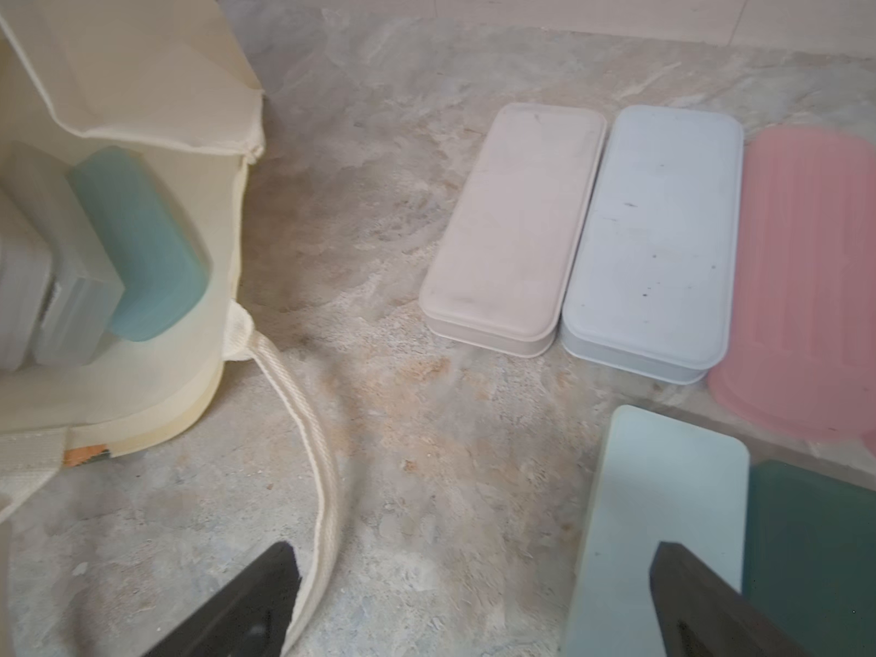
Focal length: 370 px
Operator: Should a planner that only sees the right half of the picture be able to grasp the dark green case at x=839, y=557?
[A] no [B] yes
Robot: B
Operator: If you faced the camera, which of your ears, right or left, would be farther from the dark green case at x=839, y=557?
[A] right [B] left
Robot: A
